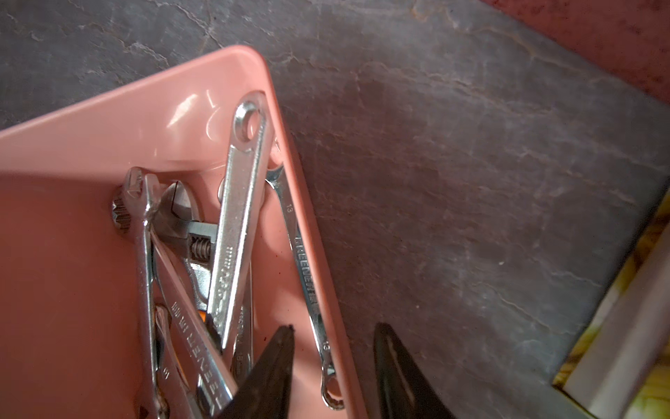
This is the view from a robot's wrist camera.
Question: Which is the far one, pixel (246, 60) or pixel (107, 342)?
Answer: pixel (107, 342)

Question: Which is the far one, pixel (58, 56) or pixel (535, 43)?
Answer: pixel (58, 56)

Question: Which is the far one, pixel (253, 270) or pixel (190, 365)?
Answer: pixel (253, 270)

